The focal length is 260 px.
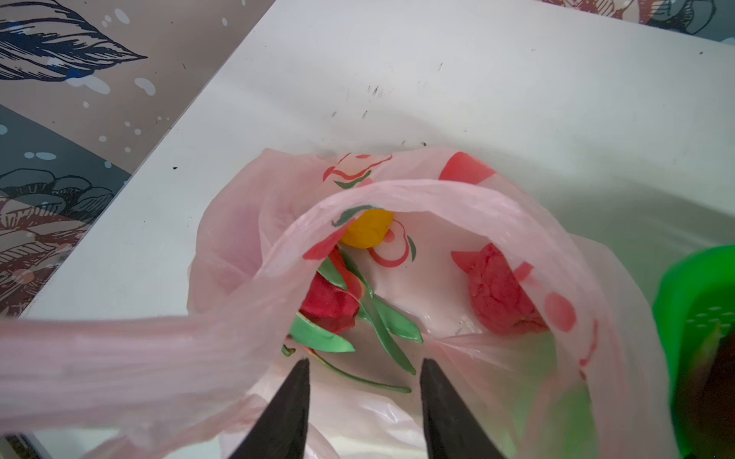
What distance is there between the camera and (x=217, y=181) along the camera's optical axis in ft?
1.057

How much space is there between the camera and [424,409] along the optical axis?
0.299ft

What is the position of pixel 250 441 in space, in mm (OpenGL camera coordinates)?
(-27, -47, -61)

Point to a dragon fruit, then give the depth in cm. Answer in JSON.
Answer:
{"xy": [328, 305], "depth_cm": 19.5}

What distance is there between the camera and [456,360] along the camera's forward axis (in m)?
0.228

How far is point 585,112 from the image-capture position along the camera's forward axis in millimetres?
293

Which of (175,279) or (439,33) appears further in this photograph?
(439,33)

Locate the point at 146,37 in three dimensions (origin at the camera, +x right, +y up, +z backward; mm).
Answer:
(-301, 243, -352)

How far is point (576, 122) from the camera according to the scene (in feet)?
0.955

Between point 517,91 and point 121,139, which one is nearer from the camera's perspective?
point 517,91

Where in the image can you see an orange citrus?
(366,228)

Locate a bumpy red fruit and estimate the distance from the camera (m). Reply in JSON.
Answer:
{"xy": [496, 293], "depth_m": 0.197}

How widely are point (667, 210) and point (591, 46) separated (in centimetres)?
20.8

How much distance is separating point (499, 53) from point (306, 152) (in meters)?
0.276

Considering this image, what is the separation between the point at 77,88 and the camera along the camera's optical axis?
1.030ft

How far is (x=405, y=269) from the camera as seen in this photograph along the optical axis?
0.260m

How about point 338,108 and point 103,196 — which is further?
point 103,196

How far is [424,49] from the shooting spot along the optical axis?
0.350m

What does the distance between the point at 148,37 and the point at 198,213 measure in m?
0.251

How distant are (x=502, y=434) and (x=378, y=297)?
14.4 centimetres
